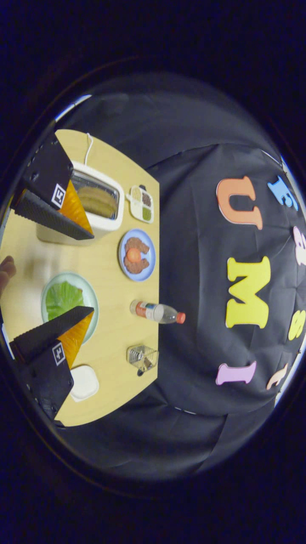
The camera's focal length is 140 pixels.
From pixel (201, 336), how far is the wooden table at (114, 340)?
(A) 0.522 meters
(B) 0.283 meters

A

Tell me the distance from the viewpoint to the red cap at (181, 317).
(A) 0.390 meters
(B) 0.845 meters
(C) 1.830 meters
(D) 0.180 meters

A

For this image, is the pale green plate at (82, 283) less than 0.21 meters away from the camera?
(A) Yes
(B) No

B

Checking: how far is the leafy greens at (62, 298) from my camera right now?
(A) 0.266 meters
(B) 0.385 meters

A

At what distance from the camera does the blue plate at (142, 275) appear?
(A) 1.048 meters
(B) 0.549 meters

B

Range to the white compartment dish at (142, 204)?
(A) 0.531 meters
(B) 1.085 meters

A

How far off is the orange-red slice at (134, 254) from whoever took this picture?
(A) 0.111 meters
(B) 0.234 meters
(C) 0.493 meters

C

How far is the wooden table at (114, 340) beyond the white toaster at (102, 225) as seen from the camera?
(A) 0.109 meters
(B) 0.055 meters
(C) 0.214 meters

C

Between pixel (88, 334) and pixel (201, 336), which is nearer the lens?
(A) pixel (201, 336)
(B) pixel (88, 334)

B

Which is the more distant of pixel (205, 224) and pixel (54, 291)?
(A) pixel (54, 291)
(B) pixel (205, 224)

B

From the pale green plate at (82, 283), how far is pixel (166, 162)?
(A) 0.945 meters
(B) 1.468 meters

A

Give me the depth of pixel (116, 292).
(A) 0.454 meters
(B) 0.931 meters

A

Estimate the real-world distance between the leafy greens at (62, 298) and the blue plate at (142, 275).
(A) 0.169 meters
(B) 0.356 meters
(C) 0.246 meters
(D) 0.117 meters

B

